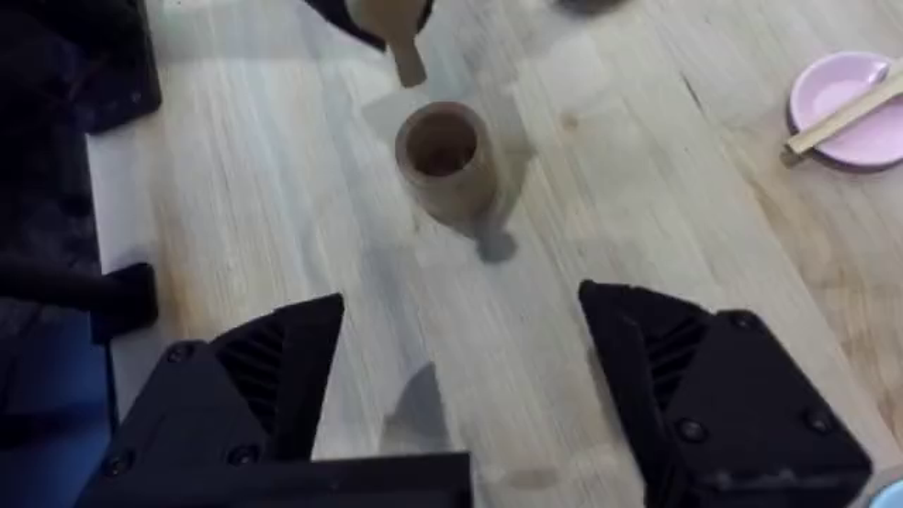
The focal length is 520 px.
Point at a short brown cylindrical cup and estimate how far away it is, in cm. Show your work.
Location: (443, 153)
Opposite edges: (433, 103), (458, 221)
Span in the image = √((458 - 433)² + (221 - 103)²) = 121 px
Physical span ≈ 7.7 cm
Depth = focal length × physical span / span in the image = 520 × 7.7 / 121 = 33.1 cm
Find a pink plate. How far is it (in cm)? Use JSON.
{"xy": [838, 78], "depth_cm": 33.6}
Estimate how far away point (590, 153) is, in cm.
35.5
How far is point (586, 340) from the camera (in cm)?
32.0
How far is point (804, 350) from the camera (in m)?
0.299
